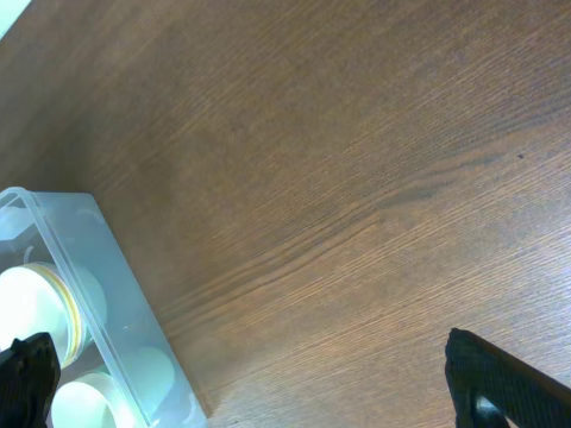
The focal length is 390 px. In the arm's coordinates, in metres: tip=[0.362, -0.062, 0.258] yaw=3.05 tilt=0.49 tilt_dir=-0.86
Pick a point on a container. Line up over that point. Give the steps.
Container: pixel (44, 227)
Spot straight below the gripper: (351, 226)
Error right in the picture ≈ -0.263 m
Error up in the picture ≈ -0.005 m
Picture right, in the arm's axes = (cos(yaw), sin(yaw)) = (cos(3.05), sin(3.05)) = (-0.996, 0.091)
Picture up, in the arm's axes = (-sin(yaw), cos(yaw)) = (-0.091, -0.996)
Move = error right × picture right + error up × picture up = -0.263 × (-0.996, 0.091) + (-0.005) × (-0.091, -0.996) = (0.262, -0.019) m
Goal = tip + move = (0.362, -0.062) + (0.262, -0.019) = (0.624, -0.081) m
Distance to move = √(0.262² + (-0.019)²) = 0.263 m
Lined up to begin with (within 0.02 m)? 0.263 ≥ 0.02, so no
